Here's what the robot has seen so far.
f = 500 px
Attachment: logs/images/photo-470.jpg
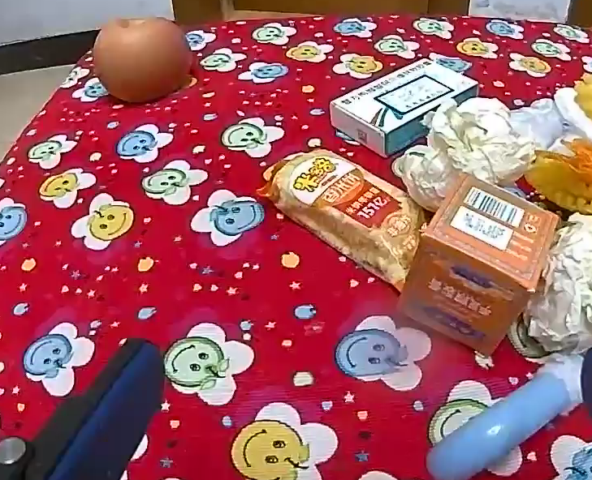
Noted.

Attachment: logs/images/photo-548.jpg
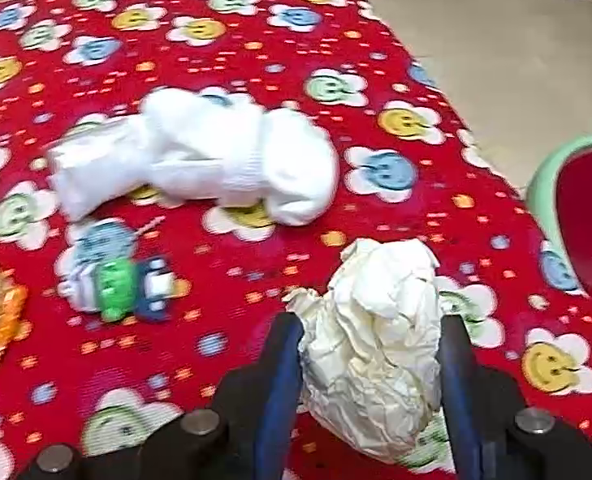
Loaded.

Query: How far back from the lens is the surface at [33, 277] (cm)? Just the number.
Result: 20.3
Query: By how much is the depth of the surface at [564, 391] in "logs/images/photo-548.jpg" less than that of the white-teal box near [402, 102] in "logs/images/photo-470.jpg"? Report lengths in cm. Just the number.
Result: 10.2
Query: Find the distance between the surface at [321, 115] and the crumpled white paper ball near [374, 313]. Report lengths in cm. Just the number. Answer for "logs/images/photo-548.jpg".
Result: 19.6
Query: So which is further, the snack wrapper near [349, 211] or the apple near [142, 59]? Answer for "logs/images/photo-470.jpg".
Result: apple
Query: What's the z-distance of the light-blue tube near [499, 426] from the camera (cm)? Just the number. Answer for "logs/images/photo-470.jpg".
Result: 14.9
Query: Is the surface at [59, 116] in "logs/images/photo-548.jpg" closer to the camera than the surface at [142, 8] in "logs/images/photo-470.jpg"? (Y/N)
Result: Y
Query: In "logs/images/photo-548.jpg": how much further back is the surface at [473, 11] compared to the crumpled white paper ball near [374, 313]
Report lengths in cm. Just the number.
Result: 139.7
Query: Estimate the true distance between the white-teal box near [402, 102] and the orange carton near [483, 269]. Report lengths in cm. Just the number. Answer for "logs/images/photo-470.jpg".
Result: 16.2
